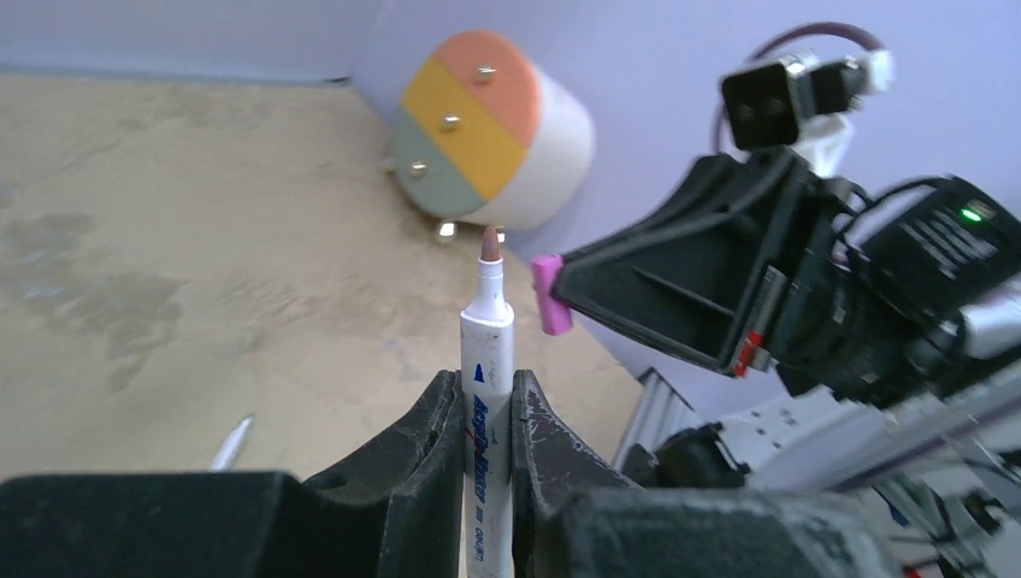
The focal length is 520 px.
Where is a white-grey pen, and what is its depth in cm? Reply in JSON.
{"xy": [488, 349], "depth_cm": 11.6}
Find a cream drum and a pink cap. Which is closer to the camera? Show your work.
Cream drum: pixel (495, 131), depth: about 64.2 cm
Pink cap: pixel (553, 318), depth: about 20.2 cm
Compare the depths: 20.2 < 64.2
Closer: pink cap
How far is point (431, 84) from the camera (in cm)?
69.6
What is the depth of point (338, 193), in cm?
67.0
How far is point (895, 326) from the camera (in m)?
0.27
